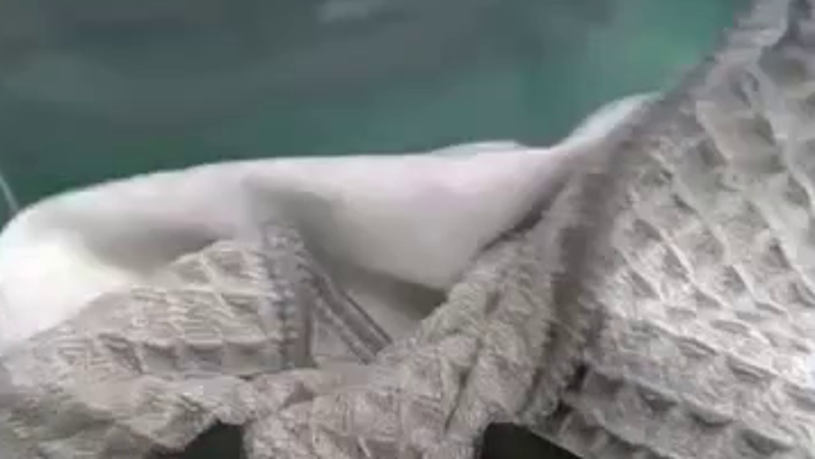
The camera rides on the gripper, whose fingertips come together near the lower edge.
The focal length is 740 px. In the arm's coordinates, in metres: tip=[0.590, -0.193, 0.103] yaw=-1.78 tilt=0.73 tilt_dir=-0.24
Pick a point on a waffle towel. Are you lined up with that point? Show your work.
Waffle towel: at (350, 455)
Spot straight below the gripper: (377, 457)
Offset right in the image ≈ -0.004 m
Offset up in the image ≈ 0.000 m
Image right, in the arm's axes = (cos(yaw), sin(yaw)) = (cos(-1.78), sin(-1.78)) = (-0.208, -0.978)
Image up, in the arm's axes = (-sin(yaw), cos(yaw)) = (0.978, -0.208)
Move = offset right × image right + offset up × image up = -0.004 × (-0.208, -0.978) + 0.000 × (0.978, -0.208) = (0.001, 0.004) m
Goal = tip + move = (0.590, -0.193) + (0.001, 0.004) = (0.591, -0.189) m
Length of the move = √(0.001² + 0.004²) = 0.004 m
Lined up (within 0.02 m)? 0.004 < 0.02, so yes
